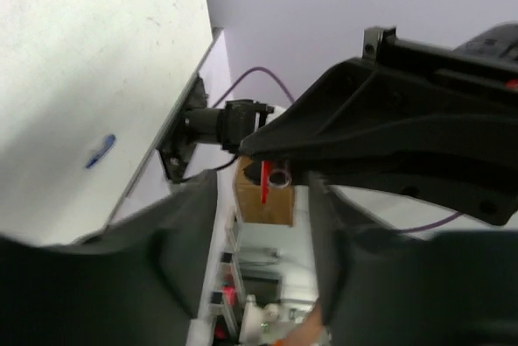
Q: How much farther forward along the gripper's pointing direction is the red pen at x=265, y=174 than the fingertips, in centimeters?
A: The red pen at x=265, y=174: 0.6 cm.
